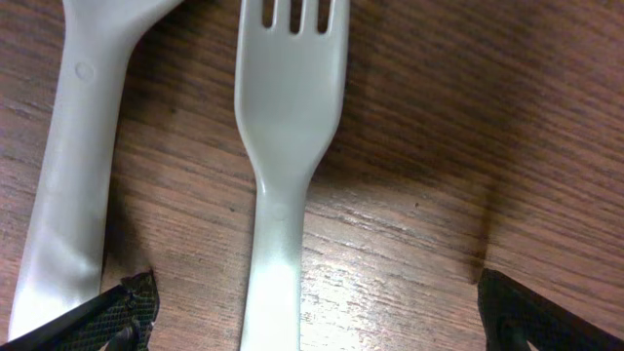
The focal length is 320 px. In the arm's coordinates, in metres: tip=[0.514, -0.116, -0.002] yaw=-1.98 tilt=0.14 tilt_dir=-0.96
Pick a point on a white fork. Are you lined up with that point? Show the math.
White fork: pixel (291, 64)
Where the gripper would land: (307, 281)
Offset right in the image ≈ -0.004 m
Offset up in the image ≈ 0.065 m
Image right, in the arm's axes = (cos(yaw), sin(yaw)) = (cos(-1.98), sin(-1.98)) = (-0.398, -0.917)
Image up, in the arm's axes = (-sin(yaw), cos(yaw)) = (0.917, -0.398)
Move = offset right · image right + offset up · image up = -0.004 · (-0.398, -0.917) + 0.065 · (0.917, -0.398) = (0.061, -0.022) m
Goal = tip + move = (0.514, -0.116) + (0.061, -0.022) = (0.575, -0.138) m
Length of the move = √(0.061² + (-0.022)²) = 0.065 m
Lined up (within 0.02 m)? 0.065 ≥ 0.02, so no
